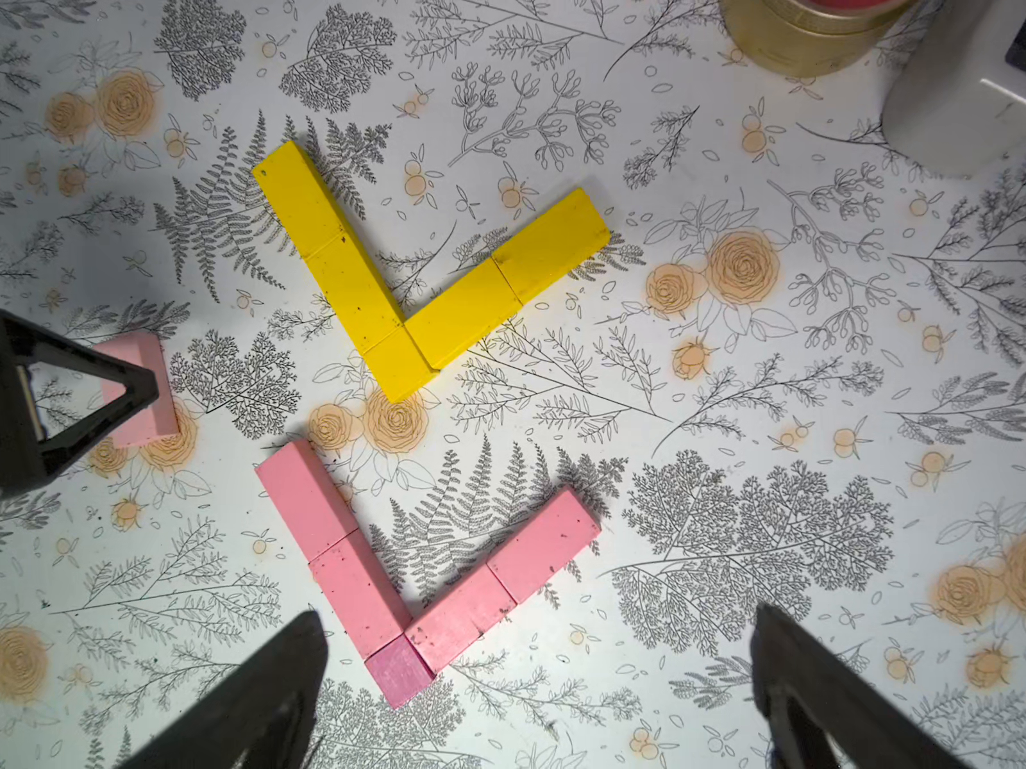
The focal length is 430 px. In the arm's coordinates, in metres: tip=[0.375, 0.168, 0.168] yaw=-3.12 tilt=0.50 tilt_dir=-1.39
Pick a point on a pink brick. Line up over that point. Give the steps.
Pink brick: pixel (564, 527)
Going straight down, the gripper lands at: (560, 494)
Error right in the image ≈ 0.003 m
Error up in the image ≈ -0.017 m
Image right, in the arm's axes = (cos(yaw), sin(yaw)) = (cos(-3.12), sin(-3.12)) = (-1.000, -0.022)
Image up, in the arm's axes = (-sin(yaw), cos(yaw)) = (0.022, -1.000)
Move = error right · image right + error up · image up = 0.003 · (-1.000, -0.022) + (-0.017) · (0.022, -1.000) = (-0.003, 0.017) m
New position = tip + move = (0.375, 0.168) + (-0.003, 0.017) = (0.372, 0.185) m
Length of the move = √((-0.003)² + 0.017²) = 0.017 m
Lined up to begin with (within 0.02 m)? 0.017 < 0.02, so yes
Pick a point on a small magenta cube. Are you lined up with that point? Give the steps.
Small magenta cube: pixel (397, 668)
Going straight down, the gripper lands at: (560, 494)
Error right in the image ≈ -0.093 m
Error up in the image ≈ -0.094 m
Image right, in the arm's axes = (cos(yaw), sin(yaw)) = (cos(-3.12), sin(-3.12)) = (-1.000, -0.022)
Image up, in the arm's axes = (-sin(yaw), cos(yaw)) = (0.022, -1.000)
Move = error right · image right + error up · image up = -0.093 · (-1.000, -0.022) + (-0.094) · (0.022, -1.000) = (0.091, 0.096) m
New position = tip + move = (0.375, 0.168) + (0.091, 0.096) = (0.466, 0.264) m
Length of the move = √(0.091² + 0.096²) = 0.132 m
Lined up (within 0.02 m)? 0.132 ≥ 0.02, so no
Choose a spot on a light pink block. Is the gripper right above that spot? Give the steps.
Light pink block: pixel (308, 500)
Going straight down, the gripper lands at: (560, 494)
Error right in the image ≈ -0.146 m
Error up in the image ≈ -0.006 m
Image right, in the arm's axes = (cos(yaw), sin(yaw)) = (cos(-3.12), sin(-3.12)) = (-1.000, -0.022)
Image up, in the arm's axes = (-sin(yaw), cos(yaw)) = (0.022, -1.000)
Move = error right · image right + error up · image up = -0.146 · (-1.000, -0.022) + (-0.006) · (0.022, -1.000) = (0.146, 0.009) m
New position = tip + move = (0.375, 0.168) + (0.146, 0.009) = (0.521, 0.177) m
Length of the move = √(0.146² + 0.009²) = 0.146 m
Lined up (within 0.02 m)? 0.146 ≥ 0.02, so no
